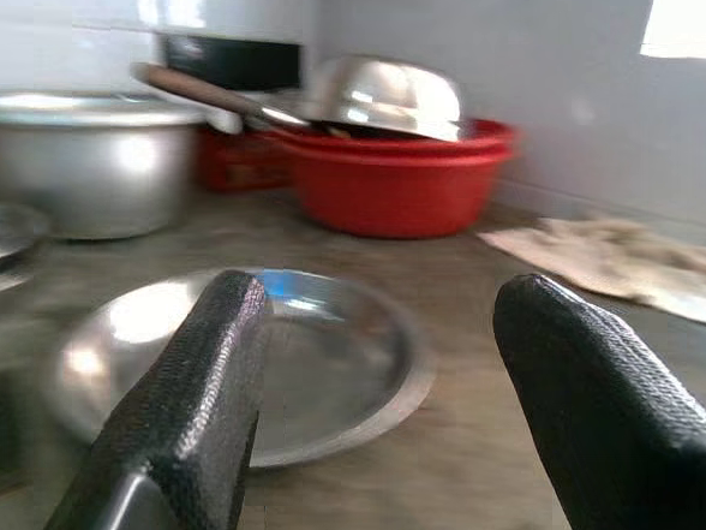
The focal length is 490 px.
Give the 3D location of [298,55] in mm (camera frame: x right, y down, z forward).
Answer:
(-102, -389, 893)

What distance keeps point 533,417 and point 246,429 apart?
5.0 cm

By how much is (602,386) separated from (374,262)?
1.267ft

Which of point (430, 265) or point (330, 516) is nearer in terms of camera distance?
point (330, 516)

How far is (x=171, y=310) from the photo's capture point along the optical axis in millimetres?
307

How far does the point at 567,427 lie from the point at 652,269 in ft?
1.463

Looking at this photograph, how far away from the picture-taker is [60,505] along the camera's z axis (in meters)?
0.055

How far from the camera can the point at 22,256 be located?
323 mm

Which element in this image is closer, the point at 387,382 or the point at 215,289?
the point at 215,289

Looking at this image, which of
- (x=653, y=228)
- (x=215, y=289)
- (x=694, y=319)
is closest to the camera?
(x=215, y=289)

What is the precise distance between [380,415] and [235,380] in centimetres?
15.1

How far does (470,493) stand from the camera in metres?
0.212

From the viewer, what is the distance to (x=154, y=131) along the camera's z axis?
433mm

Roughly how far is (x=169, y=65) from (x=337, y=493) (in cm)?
76.9

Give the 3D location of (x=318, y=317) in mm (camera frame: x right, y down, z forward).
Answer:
(-23, 35, 323)

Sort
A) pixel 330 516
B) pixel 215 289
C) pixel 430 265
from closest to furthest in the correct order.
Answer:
pixel 215 289, pixel 330 516, pixel 430 265

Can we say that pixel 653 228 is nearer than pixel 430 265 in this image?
No

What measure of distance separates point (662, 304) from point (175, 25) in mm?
770

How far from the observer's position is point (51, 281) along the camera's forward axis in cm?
37.6

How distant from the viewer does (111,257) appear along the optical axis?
16.82 inches

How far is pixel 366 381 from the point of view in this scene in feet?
0.860

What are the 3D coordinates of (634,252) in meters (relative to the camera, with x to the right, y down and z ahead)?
(0.277, -0.012, 0.485)

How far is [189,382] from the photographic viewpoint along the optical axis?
0.064 m
